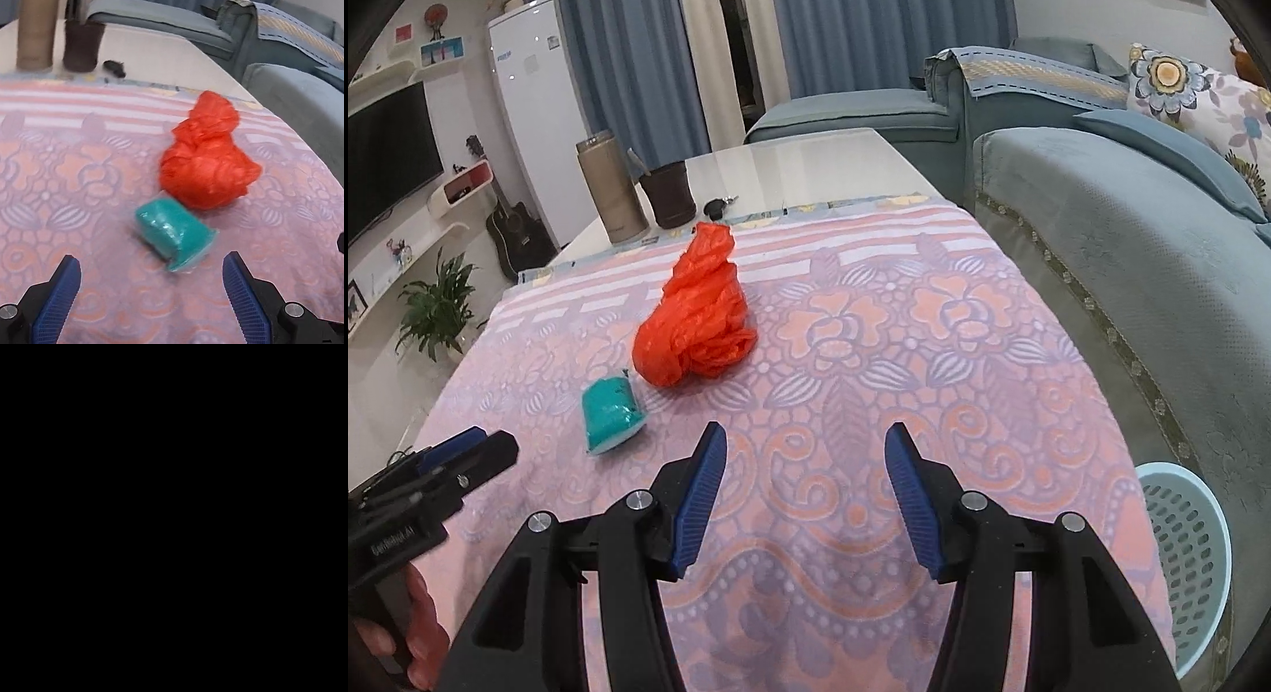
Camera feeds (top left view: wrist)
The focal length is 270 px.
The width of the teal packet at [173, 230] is 4.0cm.
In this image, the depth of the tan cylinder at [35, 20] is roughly 34.0cm.
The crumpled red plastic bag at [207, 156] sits 22.7cm from the camera.
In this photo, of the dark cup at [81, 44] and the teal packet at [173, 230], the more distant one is the dark cup.
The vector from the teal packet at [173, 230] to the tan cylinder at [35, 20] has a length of 40.2cm.
